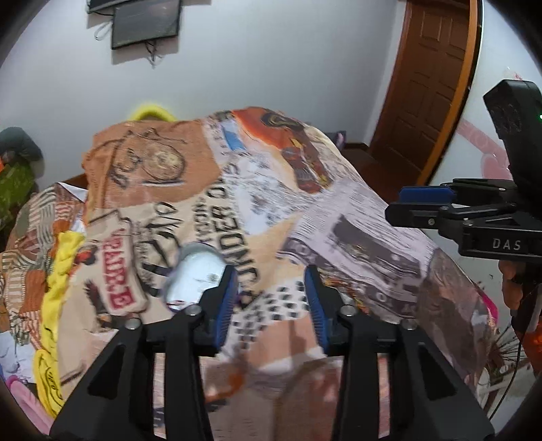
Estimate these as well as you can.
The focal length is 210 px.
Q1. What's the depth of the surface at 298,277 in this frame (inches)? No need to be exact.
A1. The distance from the camera to the surface at 298,277 is 9 inches.

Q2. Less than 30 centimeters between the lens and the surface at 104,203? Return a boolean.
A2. false

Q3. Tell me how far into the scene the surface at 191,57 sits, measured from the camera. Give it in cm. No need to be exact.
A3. Along the camera's viewing axis, the surface at 191,57 is 89 centimeters out.

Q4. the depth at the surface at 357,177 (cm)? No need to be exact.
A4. Looking through the camera, the surface at 357,177 is about 51 centimeters away.

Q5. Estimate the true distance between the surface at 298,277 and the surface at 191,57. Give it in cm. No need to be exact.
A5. The segment joining the surface at 298,277 and the surface at 191,57 has a length of 132 centimeters.

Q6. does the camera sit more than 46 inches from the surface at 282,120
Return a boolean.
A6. false

